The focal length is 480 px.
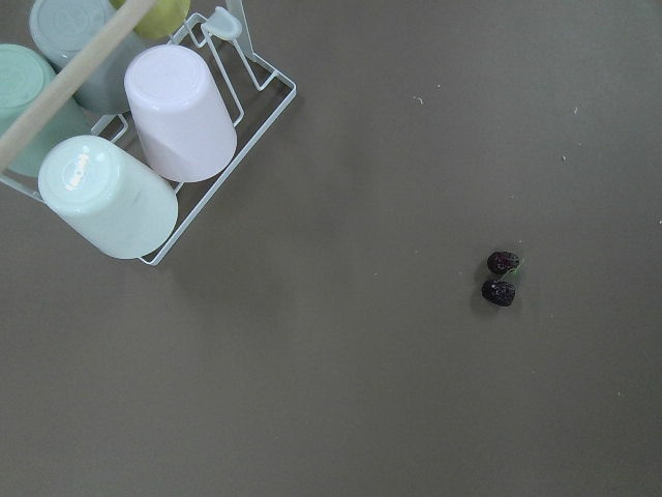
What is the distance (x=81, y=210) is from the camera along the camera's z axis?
0.306 m

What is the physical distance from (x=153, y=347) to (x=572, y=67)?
51.2cm

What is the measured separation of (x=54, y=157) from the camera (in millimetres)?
309

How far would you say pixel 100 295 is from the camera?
455mm

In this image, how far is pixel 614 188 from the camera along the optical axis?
491 millimetres

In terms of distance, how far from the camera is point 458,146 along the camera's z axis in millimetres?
492

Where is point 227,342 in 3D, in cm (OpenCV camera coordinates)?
(-9.8, 8.6, 45.3)

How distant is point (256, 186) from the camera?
477 millimetres

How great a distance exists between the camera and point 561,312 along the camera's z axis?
1.543 feet

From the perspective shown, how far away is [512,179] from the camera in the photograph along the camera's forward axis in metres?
0.488

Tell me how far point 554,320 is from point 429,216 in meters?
0.157

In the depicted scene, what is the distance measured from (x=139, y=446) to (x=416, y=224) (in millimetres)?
332

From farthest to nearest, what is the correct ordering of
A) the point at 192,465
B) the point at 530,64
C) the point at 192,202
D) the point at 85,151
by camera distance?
1. the point at 530,64
2. the point at 192,202
3. the point at 192,465
4. the point at 85,151

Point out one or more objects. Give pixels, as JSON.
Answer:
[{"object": "cup rack", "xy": [136, 155]}]

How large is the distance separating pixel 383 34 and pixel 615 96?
25.4 cm

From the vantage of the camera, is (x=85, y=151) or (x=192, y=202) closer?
(x=85, y=151)

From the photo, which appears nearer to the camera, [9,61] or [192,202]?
[9,61]

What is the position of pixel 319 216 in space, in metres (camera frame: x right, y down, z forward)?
(-0.012, -0.034, 0.475)
